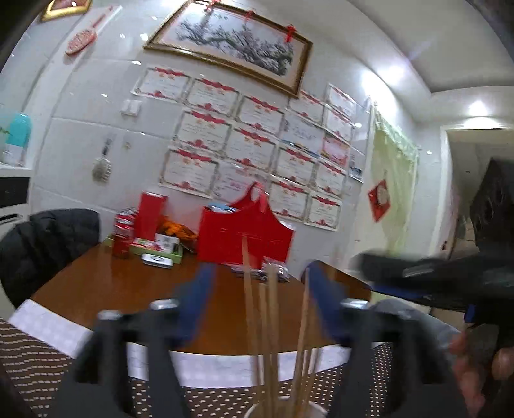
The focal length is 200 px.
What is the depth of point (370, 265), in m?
0.113
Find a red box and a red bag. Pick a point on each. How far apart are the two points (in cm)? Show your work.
Red box: at (152, 204), depth ≈ 70.4 cm
Red bag: at (222, 231), depth ≈ 76.9 cm
Offset across the image ≈ 29.5 cm
Depth offset = 76.9 − 70.4 = 6.5 cm
Distance = √(offset across the image² + depth offset²) = √(29.5² + 6.5²) = 30.2 cm
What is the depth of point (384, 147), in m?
1.381
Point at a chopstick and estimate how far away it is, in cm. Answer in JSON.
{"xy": [249, 298], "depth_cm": 49.3}
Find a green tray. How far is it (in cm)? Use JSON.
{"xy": [175, 257], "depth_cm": 63.2}
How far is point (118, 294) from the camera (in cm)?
32.7
